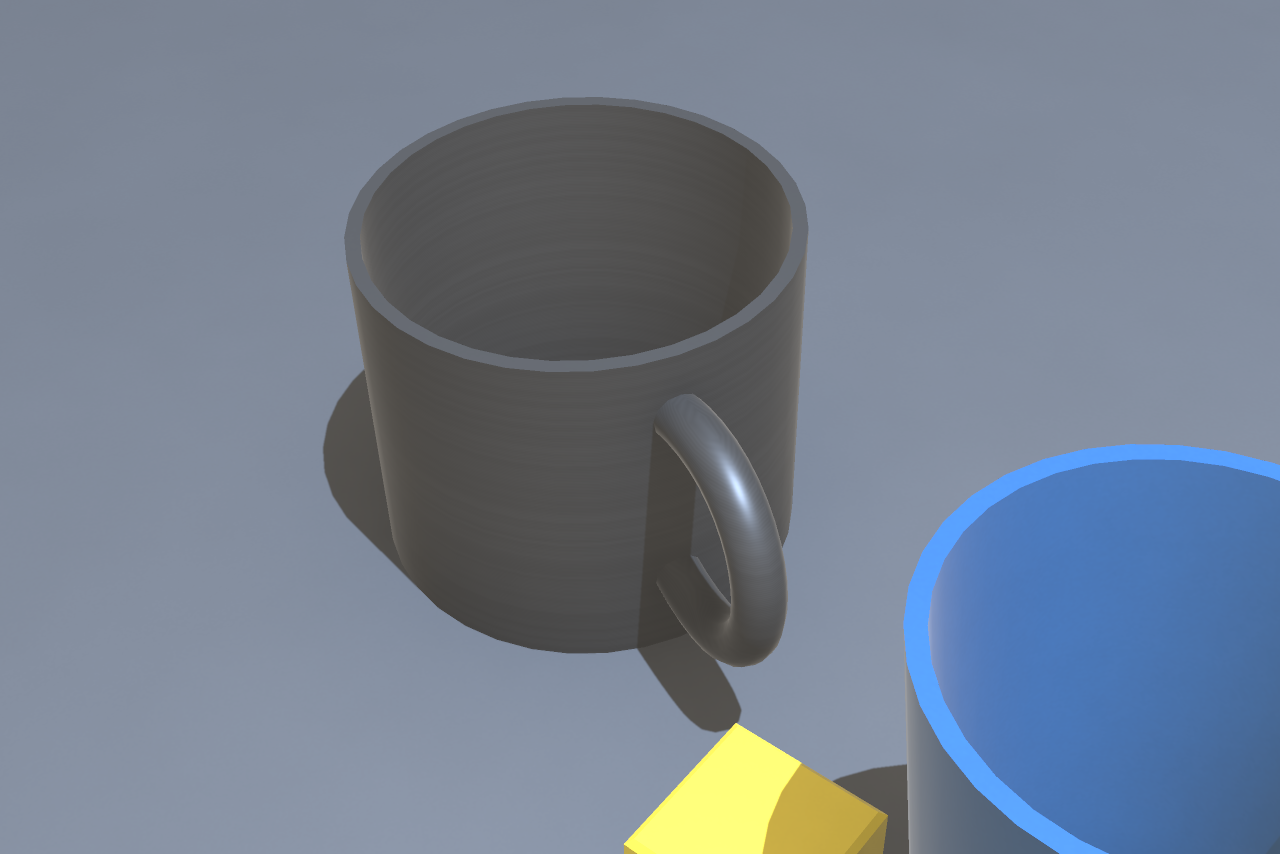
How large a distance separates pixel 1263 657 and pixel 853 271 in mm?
211

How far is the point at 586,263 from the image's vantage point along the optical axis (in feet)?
1.276

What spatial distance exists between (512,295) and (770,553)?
0.400ft

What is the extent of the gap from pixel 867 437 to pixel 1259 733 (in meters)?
0.154

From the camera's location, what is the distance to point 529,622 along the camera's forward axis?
344 millimetres

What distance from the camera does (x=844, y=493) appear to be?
1.251 ft

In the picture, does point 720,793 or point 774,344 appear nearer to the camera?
point 720,793

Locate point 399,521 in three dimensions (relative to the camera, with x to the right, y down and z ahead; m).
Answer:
(-0.050, 0.020, 0.355)

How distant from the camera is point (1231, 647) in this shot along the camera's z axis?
248 millimetres

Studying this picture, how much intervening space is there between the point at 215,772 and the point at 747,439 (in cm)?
12.0

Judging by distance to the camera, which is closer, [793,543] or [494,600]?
[494,600]

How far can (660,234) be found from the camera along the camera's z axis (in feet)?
1.245

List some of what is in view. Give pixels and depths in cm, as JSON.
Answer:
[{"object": "mug", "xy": [587, 448], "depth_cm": 31.0}]

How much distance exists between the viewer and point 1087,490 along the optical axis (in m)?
0.235

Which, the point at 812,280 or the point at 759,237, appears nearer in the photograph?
the point at 759,237

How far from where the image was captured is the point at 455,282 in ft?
1.239

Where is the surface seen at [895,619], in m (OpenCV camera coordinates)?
(0.053, 0.040, 0.354)

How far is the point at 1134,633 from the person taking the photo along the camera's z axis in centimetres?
25.2
